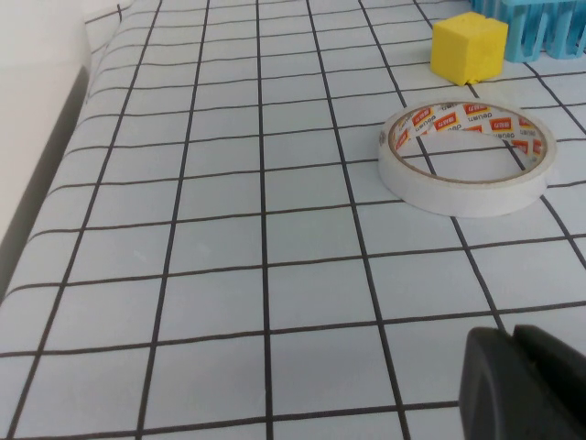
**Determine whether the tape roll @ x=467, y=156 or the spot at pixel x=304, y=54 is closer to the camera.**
Going with the tape roll @ x=467, y=156.

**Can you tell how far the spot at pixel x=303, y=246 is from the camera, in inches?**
The spot at pixel x=303, y=246 sits about 12.0 inches away.

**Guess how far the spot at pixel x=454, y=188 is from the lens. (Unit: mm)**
I'd estimate 305 millimeters.

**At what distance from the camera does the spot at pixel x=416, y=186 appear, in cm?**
Somewhere near 31.6 centimeters.

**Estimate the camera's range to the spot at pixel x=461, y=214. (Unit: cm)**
About 31.2 centimeters.

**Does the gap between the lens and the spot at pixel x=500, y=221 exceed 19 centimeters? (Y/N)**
Y

